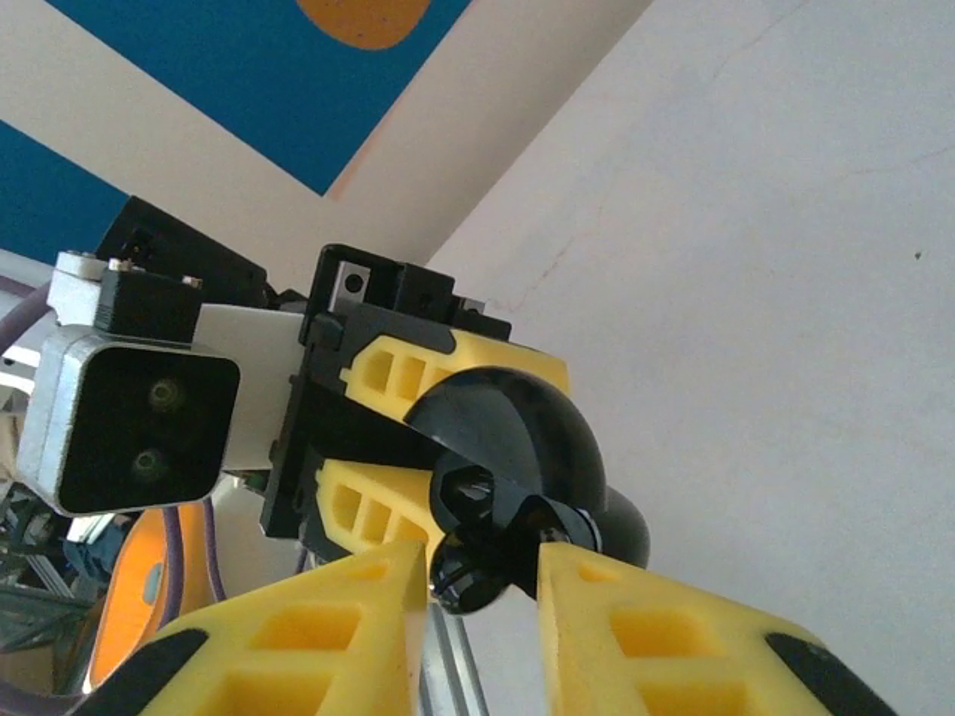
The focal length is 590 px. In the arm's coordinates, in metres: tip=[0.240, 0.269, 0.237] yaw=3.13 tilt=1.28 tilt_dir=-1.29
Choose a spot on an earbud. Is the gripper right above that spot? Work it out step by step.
Earbud: at (515, 552)
Going straight down, the gripper lands: below the picture
Offset right in the picture: about -0.005 m
Offset up in the picture: about 0.008 m
Picture right, in the arm's axes = (cos(yaw), sin(yaw)) = (cos(3.13), sin(3.13)) = (-1.000, 0.012)
Picture up, in the arm's axes = (-sin(yaw), cos(yaw)) = (-0.012, -1.000)
Move = offset right * picture right + offset up * picture up = -0.005 * (-1.000, 0.012) + 0.008 * (-0.012, -1.000) = (0.005, -0.008) m
Target = tip + move = (0.240, 0.269) + (0.005, -0.008) = (0.245, 0.261) m
Length of the move = sqrt(0.005^2 + (-0.008)^2) = 0.009 m
Lined up (within 0.02 m)? 0.009 < 0.02, so yes
